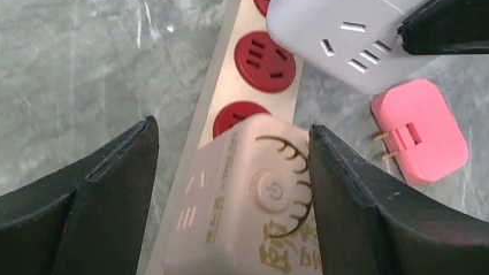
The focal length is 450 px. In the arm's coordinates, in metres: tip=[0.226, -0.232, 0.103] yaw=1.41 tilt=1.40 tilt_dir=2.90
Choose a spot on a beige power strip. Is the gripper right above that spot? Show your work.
Beige power strip: at (229, 66)
Going straight down, the gripper lands at: (217, 144)
Offset right in the picture ≈ 0.023 m
Offset up in the picture ≈ 0.063 m
Picture right, in the arm's axes = (cos(yaw), sin(yaw)) = (cos(1.41), sin(1.41)) = (0.160, 0.987)
Picture up, in the arm's axes = (-sin(yaw), cos(yaw)) = (-0.987, 0.160)
Move = offset right × picture right + offset up × picture up = 0.023 × (0.160, 0.987) + 0.063 × (-0.987, 0.160) = (-0.059, 0.033) m
Goal = tip + move = (0.226, -0.232) + (-0.059, 0.033) = (0.167, -0.199) m
Distance to move = √((-0.059)² + 0.033²) = 0.068 m
Lined up (within 0.02 m)? 0.068 ≥ 0.02, so no
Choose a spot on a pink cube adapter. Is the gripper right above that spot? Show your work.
Pink cube adapter: at (422, 132)
Going straight down, the gripper lands at: (217, 144)
Offset right in the picture ≈ 0.166 m
Offset up in the picture ≈ 0.055 m
Picture right, in the arm's axes = (cos(yaw), sin(yaw)) = (cos(1.41), sin(1.41)) = (0.160, 0.987)
Picture up, in the arm's axes = (-sin(yaw), cos(yaw)) = (-0.987, 0.160)
Move = offset right × picture right + offset up × picture up = 0.166 × (0.160, 0.987) + 0.055 × (-0.987, 0.160) = (-0.028, 0.173) m
Goal = tip + move = (0.226, -0.232) + (-0.028, 0.173) = (0.198, -0.059) m
Distance to move = √((-0.028)² + 0.173²) = 0.175 m
Lined up (within 0.02 m)? 0.175 ≥ 0.02, so no
